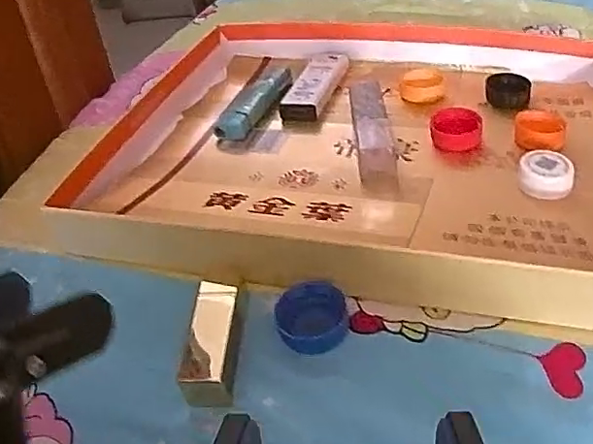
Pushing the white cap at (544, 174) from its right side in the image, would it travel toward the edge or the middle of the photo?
The middle
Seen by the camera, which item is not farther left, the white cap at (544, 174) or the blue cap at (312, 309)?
The white cap
